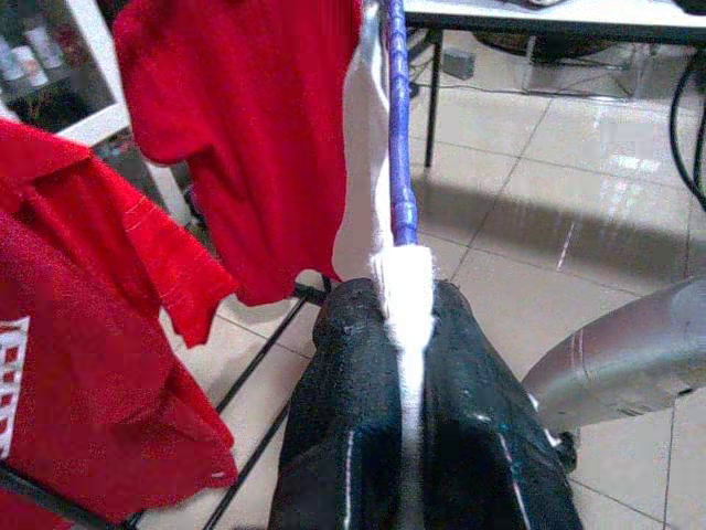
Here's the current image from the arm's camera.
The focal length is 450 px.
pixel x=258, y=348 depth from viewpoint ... 44.3 inches
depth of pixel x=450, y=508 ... 2.4 inches
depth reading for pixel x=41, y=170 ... 15.4 inches
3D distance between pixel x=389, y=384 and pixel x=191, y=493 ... 34.9 inches
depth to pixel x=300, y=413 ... 2.7 inches
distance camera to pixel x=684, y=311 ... 14.4 inches
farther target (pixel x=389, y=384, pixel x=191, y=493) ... pixel x=191, y=493
